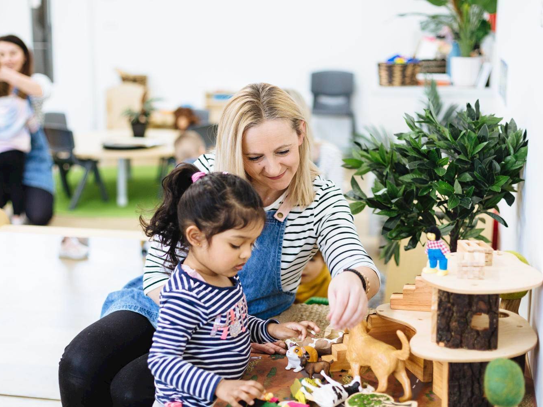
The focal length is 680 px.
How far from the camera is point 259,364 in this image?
1.54 m

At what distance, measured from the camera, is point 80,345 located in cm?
176

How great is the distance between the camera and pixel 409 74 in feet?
12.9

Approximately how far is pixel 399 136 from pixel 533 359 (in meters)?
0.71

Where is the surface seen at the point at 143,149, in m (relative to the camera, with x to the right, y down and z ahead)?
(-1.10, -0.46, 5.79)

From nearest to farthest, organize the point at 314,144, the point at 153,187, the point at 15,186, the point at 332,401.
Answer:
the point at 332,401
the point at 314,144
the point at 15,186
the point at 153,187

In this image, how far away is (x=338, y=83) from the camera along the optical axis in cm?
828

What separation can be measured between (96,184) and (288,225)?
5.49m

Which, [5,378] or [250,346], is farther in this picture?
[5,378]

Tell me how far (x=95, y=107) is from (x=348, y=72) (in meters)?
3.46

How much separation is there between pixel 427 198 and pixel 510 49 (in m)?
0.80

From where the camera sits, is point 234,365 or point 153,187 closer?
point 234,365

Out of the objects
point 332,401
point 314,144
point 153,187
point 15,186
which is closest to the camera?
point 332,401

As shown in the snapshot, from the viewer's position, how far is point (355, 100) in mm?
8544

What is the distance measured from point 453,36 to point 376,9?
14.7ft

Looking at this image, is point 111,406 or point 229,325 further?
point 111,406

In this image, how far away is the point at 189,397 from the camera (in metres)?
1.39

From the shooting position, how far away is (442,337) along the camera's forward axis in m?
1.29

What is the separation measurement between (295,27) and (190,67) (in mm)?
1493

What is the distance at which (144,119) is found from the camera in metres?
6.22

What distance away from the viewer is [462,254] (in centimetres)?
130

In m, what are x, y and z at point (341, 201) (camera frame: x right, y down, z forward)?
(0.19, 0.00, 1.83)

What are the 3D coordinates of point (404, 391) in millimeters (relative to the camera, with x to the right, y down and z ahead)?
(264, 374, 1343)
